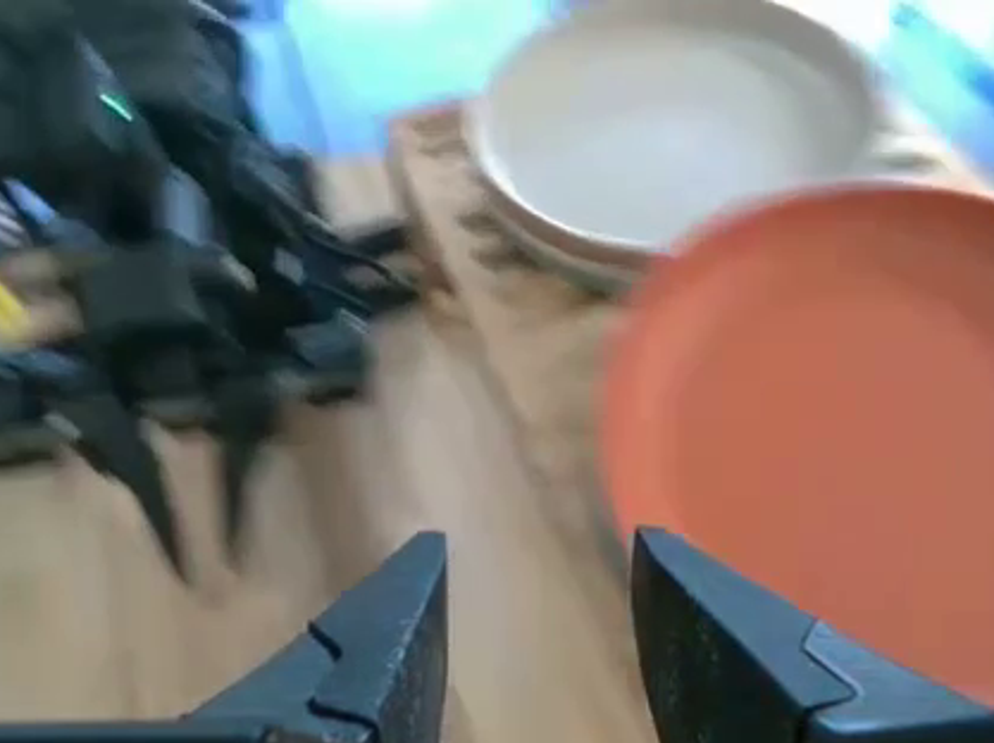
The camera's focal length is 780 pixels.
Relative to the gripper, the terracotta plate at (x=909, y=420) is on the right.
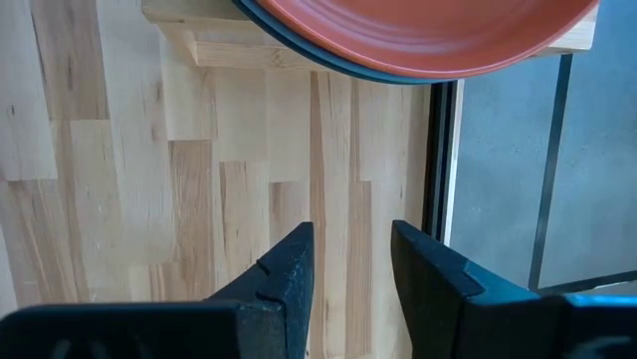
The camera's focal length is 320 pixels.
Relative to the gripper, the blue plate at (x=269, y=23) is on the left.
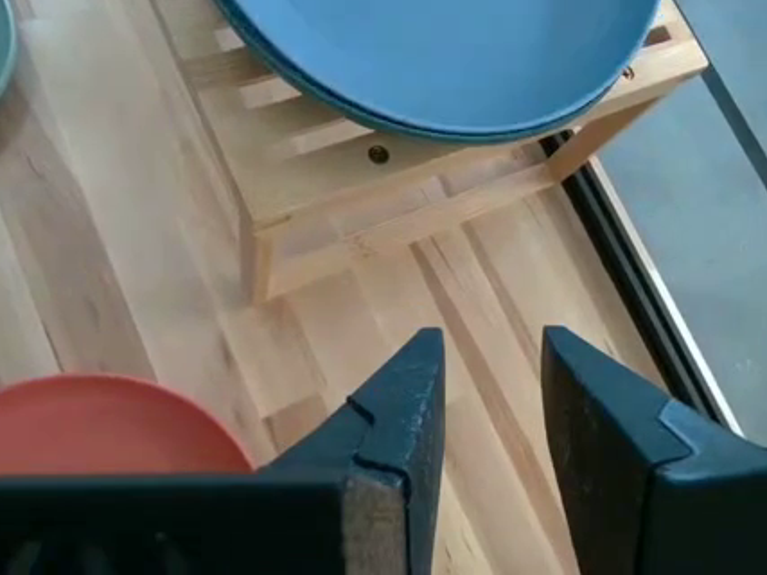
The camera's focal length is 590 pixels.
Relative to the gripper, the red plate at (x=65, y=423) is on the left.
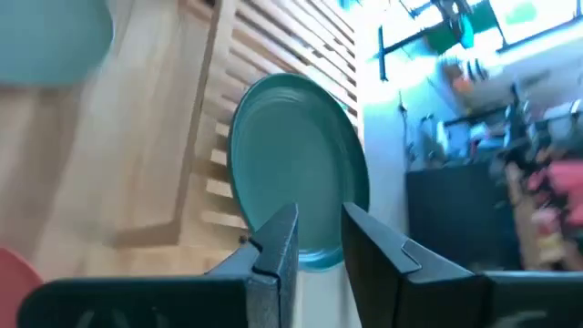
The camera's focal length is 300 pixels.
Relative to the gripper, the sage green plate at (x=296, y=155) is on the left.
